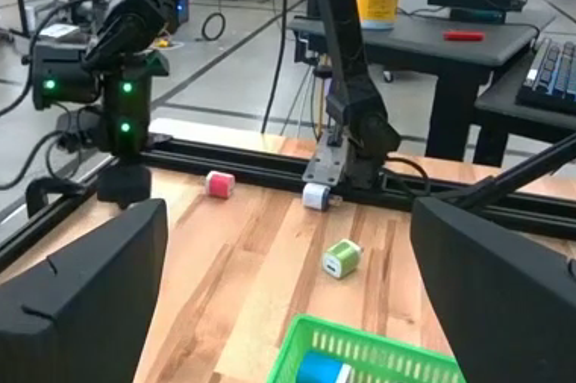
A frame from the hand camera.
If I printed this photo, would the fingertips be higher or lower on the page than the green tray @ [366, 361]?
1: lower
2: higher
2
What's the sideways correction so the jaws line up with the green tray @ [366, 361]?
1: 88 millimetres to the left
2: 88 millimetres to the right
2
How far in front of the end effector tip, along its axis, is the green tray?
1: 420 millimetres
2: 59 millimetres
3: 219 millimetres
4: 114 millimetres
3
